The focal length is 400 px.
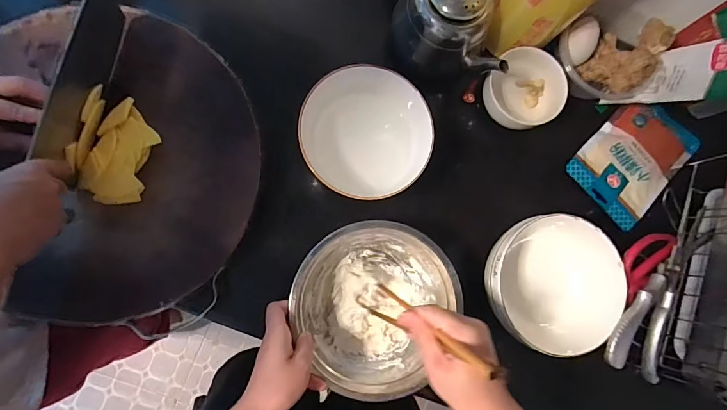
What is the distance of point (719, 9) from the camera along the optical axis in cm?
48.5

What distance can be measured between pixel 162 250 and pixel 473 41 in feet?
1.476

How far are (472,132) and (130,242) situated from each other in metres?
0.482

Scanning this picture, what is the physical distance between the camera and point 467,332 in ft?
1.117

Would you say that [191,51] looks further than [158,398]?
No

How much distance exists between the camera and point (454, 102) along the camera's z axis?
0.610 meters

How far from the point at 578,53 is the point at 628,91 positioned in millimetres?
85

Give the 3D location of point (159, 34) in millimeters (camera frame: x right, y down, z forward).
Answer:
(-241, -202, 473)

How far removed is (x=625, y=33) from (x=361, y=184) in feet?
1.399

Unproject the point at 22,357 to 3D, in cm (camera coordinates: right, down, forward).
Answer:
(-36.0, 16.0, 42.1)

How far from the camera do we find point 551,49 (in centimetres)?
53.2

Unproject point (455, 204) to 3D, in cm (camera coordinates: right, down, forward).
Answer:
(13.7, -0.1, 59.1)

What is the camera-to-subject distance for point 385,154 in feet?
1.646

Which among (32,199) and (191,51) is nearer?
(32,199)

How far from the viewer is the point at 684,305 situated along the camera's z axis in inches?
20.73

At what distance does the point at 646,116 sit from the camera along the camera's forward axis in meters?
0.565

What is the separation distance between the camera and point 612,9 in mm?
544

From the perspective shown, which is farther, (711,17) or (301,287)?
(711,17)

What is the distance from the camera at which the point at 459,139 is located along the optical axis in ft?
1.985

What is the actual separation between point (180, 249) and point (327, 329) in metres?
0.201

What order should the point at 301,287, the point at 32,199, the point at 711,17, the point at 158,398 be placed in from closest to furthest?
the point at 32,199
the point at 301,287
the point at 711,17
the point at 158,398

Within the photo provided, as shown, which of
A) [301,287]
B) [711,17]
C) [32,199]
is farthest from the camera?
[711,17]

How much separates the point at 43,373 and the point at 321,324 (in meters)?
0.311
